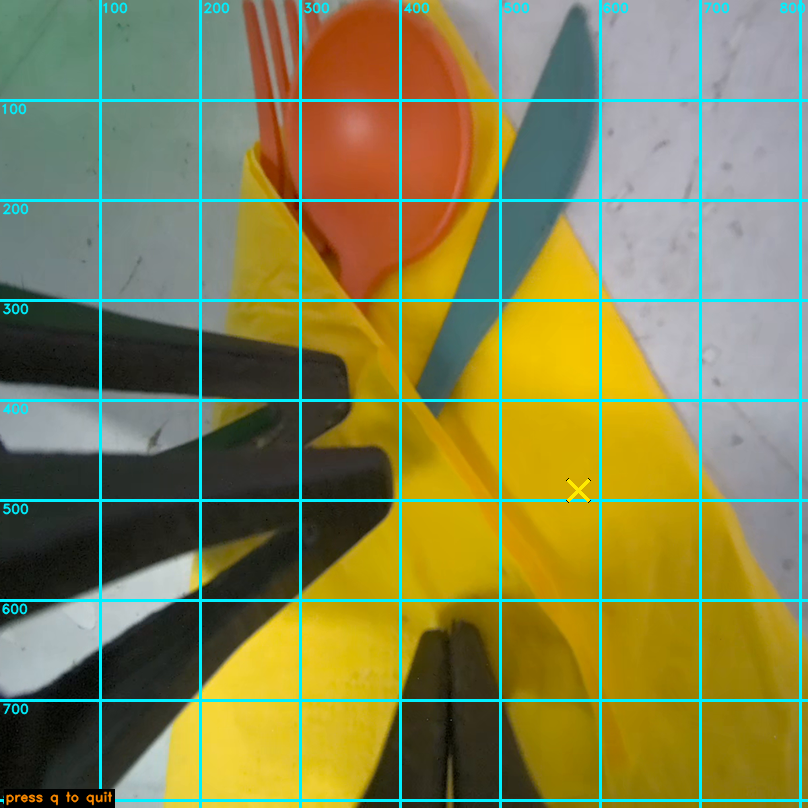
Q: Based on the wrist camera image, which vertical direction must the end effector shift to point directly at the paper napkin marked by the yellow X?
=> up
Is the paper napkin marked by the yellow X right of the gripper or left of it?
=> right
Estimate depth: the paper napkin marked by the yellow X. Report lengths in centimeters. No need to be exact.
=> 8
